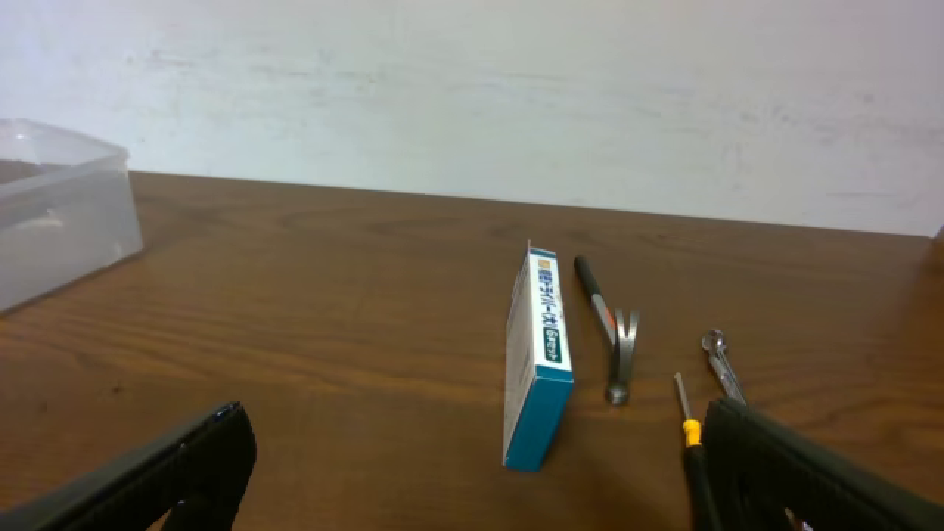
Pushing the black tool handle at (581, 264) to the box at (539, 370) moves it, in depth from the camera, closer
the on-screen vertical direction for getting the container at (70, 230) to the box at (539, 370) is down
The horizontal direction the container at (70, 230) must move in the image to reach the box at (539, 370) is right.
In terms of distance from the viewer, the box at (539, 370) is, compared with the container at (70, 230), closer.
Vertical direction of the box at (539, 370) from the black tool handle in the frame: down
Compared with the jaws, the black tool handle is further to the right in the image.
